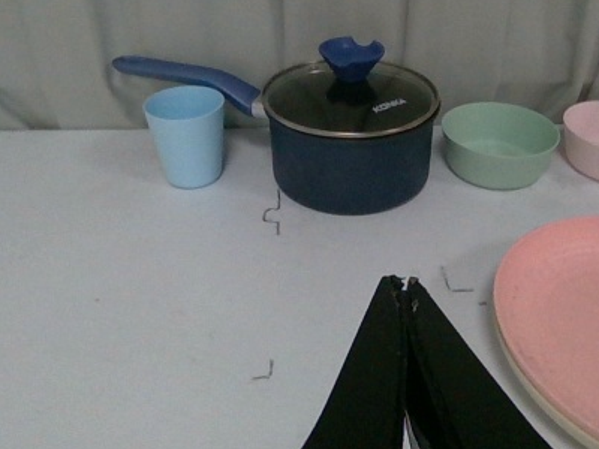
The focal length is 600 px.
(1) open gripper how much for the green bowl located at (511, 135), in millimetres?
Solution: Approx. 114 millimetres.
